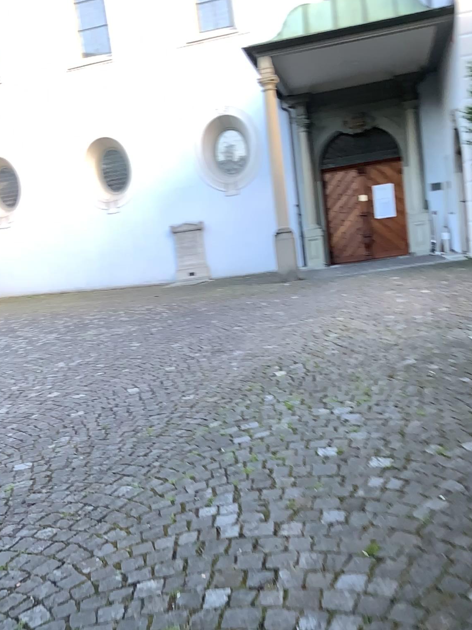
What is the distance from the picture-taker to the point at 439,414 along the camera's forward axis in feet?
11.8

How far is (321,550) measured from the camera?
7.64ft

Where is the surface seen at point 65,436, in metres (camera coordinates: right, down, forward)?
(-1.14, 0.82, 4.38)

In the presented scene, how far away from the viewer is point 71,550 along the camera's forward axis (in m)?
2.66

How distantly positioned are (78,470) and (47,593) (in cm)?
132

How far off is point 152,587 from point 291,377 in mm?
2811

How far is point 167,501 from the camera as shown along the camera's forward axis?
2.99 m

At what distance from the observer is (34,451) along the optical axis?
13.5 feet

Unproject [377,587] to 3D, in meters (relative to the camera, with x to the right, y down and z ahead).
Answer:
(0.45, 0.87, 2.06)

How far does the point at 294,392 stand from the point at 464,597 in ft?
8.39

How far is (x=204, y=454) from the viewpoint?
3.54 m

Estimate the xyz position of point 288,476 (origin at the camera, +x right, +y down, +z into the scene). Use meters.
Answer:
(0.24, 0.76, 3.05)

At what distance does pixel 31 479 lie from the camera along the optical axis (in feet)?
11.9

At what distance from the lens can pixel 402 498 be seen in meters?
2.66

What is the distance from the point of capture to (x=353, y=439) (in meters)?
3.41
